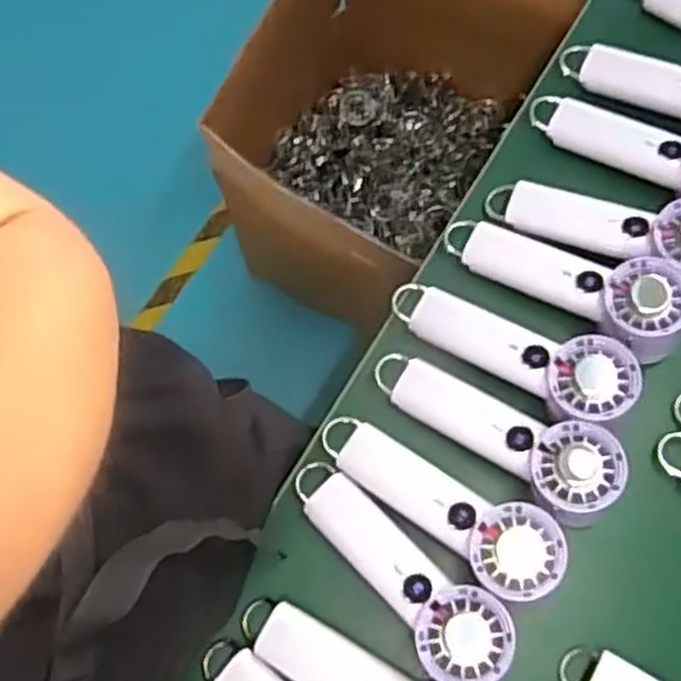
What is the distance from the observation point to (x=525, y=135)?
0.719 m

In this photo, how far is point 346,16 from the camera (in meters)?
1.393

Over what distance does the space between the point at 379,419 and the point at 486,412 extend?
0.084 m

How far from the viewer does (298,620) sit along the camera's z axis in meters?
0.580

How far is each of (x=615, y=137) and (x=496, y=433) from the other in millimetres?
277

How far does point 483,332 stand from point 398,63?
38.25 inches

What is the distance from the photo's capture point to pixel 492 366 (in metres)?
0.620

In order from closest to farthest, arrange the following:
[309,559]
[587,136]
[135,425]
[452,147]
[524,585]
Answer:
[135,425] < [524,585] < [309,559] < [587,136] < [452,147]

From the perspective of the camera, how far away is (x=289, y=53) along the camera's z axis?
4.826ft

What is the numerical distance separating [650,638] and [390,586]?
0.190 m

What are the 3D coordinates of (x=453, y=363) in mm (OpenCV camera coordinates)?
(88, 17, 628)

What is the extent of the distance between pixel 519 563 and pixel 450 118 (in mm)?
1044

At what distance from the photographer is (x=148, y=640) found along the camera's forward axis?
0.440 metres

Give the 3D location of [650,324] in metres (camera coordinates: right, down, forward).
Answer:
(0.226, -0.012, 0.588)

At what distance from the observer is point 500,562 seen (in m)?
0.546

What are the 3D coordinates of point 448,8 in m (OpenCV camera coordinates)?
(0.180, -0.554, 1.335)

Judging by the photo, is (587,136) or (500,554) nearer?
(500,554)

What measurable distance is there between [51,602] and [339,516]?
27.1cm

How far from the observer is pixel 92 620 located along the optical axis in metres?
0.379

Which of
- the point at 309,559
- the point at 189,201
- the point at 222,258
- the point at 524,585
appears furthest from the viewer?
the point at 189,201

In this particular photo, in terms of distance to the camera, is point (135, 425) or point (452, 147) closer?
point (135, 425)

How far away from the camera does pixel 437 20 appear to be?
1363mm

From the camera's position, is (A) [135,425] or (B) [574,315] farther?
(B) [574,315]
